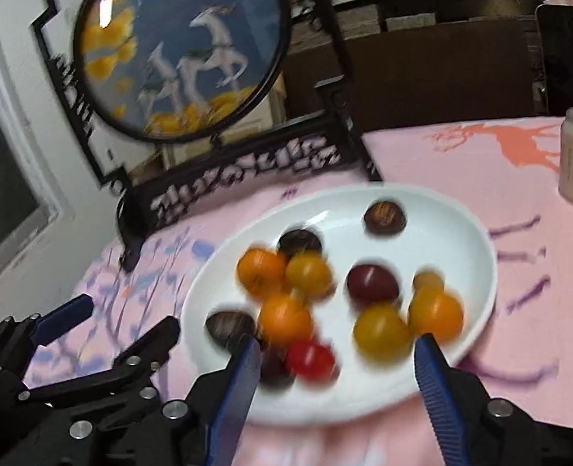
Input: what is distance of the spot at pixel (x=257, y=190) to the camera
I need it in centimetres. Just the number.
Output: 52.5
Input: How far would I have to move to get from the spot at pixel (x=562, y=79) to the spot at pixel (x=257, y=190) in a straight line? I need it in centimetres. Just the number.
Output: 89.6
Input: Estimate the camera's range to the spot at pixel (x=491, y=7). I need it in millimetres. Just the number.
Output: 772
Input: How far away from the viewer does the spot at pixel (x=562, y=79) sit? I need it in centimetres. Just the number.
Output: 67.3
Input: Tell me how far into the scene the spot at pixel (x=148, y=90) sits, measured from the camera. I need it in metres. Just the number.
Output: 0.419
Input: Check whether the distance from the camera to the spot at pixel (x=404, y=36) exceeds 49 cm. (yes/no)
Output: yes
